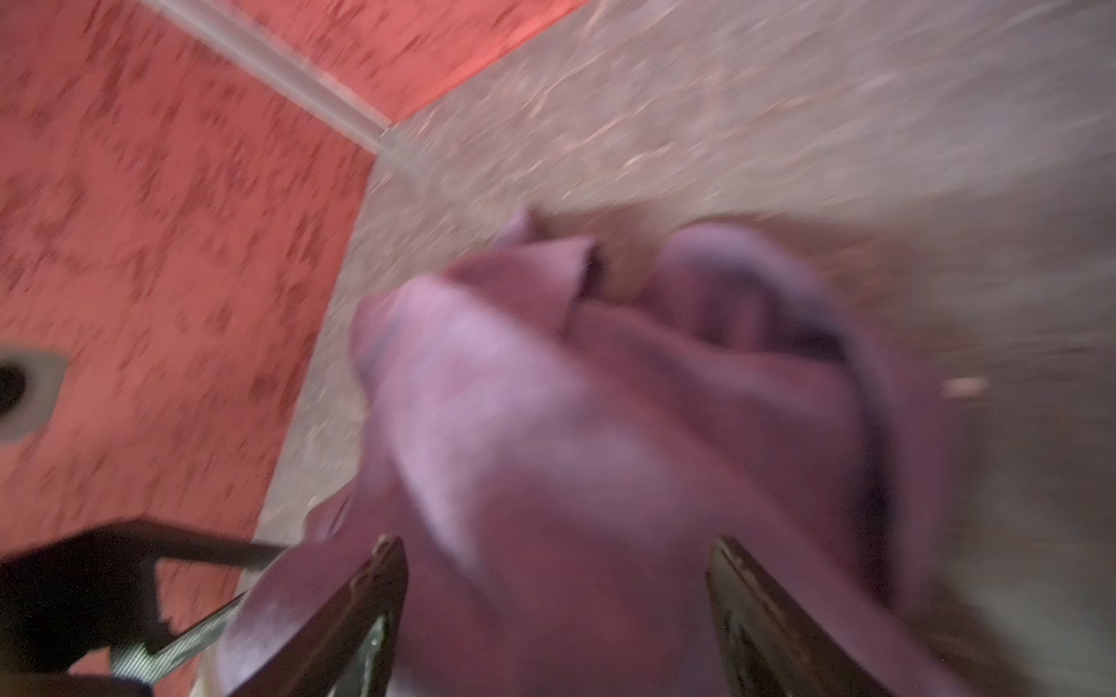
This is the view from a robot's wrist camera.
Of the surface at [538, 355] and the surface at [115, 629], the surface at [115, 629] is higher.
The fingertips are ten centimetres off the floor.
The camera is nineteen centimetres above the floor.
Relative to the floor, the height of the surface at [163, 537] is fifteen centimetres.
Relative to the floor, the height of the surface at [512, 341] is nine centimetres.
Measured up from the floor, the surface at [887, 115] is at zero centimetres.
